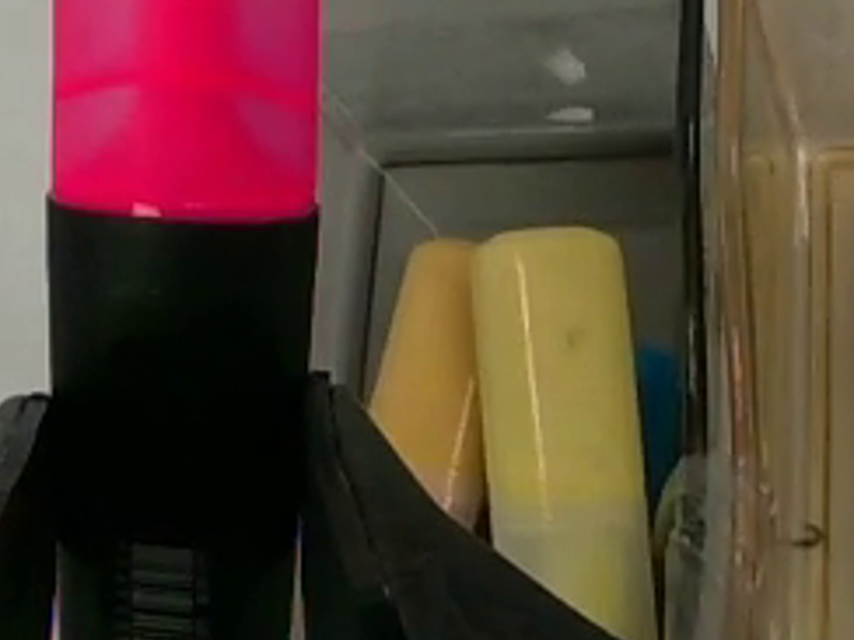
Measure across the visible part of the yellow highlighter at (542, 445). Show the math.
Physical size ≈ 2.3 cm
Opposite edges: (487, 450), (637, 437)
Size in the image = √((637 - 487)² + (450 - 437)²) = 151 px
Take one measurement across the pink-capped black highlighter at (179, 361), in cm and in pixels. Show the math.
Physical size ≈ 2.5 cm
Opposite edges: (55, 360), (307, 363)
Size in the image = √((307 - 55)² + (363 - 360)²) = 252 px
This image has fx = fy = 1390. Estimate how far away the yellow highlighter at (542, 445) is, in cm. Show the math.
Distance = focal length × physical size / size in the image = 1390 × 2.3 / 151 = 21.2 cm
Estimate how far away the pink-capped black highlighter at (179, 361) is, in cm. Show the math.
Distance = focal length × physical size / size in the image = 1390 × 2.5 / 252 = 13.8 cm
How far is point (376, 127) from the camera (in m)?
0.26
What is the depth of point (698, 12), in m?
0.19
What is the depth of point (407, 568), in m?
0.09
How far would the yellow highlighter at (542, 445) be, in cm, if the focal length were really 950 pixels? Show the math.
Distance = focal length × physical size / size in the image = 950 × 2.3 / 151 = 14.5 cm
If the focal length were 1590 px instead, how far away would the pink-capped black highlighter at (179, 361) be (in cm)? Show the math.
Distance = focal length × physical size / size in the image = 1590 × 2.5 / 252 = 15.8 cm
